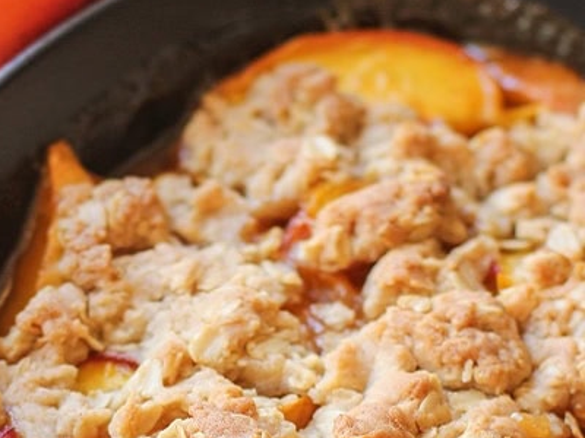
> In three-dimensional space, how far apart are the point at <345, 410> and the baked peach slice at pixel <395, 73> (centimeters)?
About 9.3 cm, straight-line.
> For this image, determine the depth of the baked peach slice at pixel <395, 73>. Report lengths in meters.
It's roughly 0.427 m from the lens.
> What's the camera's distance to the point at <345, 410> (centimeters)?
Around 36.6 cm.
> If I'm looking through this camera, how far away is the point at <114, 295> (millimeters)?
That's 386 mm.
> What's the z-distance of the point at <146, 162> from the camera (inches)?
It's about 16.8 in away.
